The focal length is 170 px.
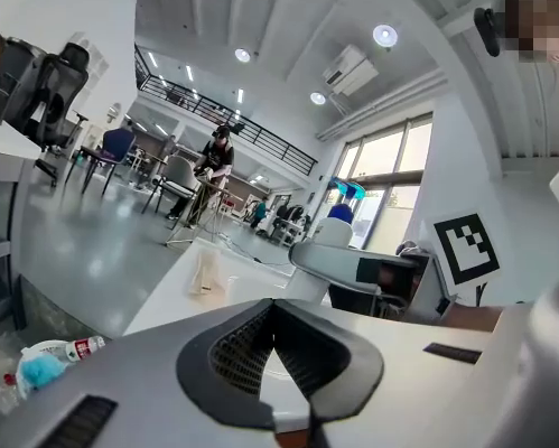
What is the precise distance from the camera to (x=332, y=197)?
206.46 inches

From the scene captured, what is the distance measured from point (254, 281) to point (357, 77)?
5.48 meters

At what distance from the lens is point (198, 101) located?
4.97 meters

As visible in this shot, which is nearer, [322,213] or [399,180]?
[399,180]

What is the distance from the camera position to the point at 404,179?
295.1cm

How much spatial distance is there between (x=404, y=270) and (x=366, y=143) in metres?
5.83

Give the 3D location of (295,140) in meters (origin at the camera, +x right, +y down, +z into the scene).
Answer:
(0.638, -3.282, 6.253)

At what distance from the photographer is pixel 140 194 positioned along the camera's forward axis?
2286mm

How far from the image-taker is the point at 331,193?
17.813 feet

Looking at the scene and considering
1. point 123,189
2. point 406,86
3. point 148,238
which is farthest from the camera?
point 406,86

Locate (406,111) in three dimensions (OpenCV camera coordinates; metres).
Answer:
(3.132, -2.707, 3.145)

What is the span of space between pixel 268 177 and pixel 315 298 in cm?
690.7

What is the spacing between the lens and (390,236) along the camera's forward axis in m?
2.93

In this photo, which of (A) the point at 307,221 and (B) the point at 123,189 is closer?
(B) the point at 123,189

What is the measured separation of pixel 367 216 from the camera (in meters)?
3.67

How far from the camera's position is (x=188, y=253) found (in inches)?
12.56

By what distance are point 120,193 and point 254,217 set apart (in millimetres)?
4469

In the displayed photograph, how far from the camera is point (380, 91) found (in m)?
3.71

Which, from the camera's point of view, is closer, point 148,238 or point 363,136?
point 148,238

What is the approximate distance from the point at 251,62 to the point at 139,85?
426.1 cm

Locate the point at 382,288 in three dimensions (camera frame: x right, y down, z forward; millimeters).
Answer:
(84, 53, 124)

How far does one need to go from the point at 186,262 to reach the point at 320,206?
558.8 centimetres

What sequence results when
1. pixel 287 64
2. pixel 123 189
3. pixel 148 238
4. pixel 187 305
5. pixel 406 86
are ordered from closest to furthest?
pixel 187 305, pixel 148 238, pixel 123 189, pixel 406 86, pixel 287 64
